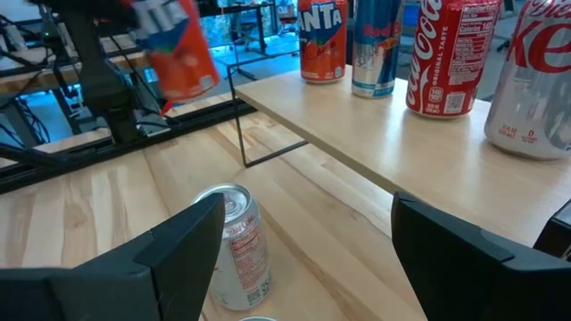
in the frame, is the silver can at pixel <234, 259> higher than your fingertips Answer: no
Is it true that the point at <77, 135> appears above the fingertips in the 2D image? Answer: yes
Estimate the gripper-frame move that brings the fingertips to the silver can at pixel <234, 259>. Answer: 5.3cm to the left, then 11.3cm down, then 10.7cm forward
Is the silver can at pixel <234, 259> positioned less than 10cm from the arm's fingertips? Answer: no
